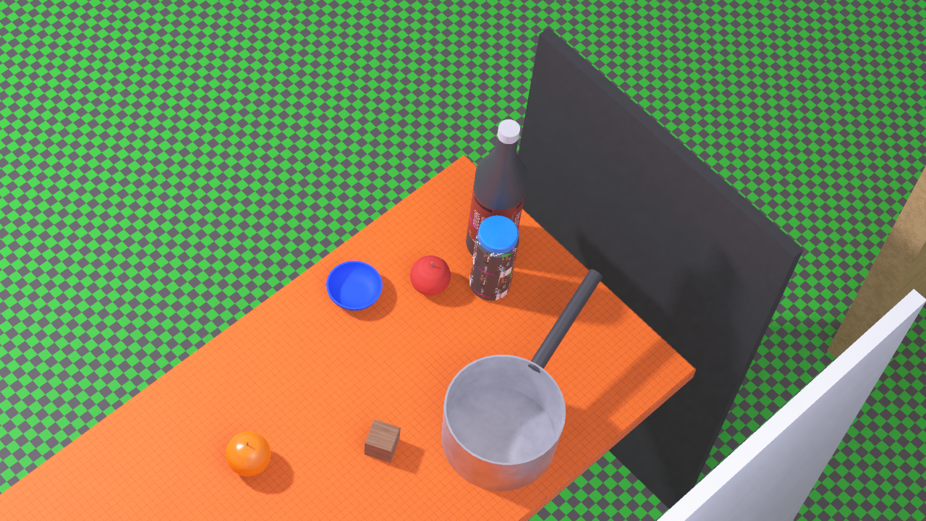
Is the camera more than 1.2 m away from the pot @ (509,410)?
Yes.

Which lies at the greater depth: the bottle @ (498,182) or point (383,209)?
Point (383,209).

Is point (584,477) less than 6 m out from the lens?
Yes.

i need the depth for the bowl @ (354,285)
2.60 m.

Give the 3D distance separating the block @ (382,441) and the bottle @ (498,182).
0.40 m.

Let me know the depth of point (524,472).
2.41 m.

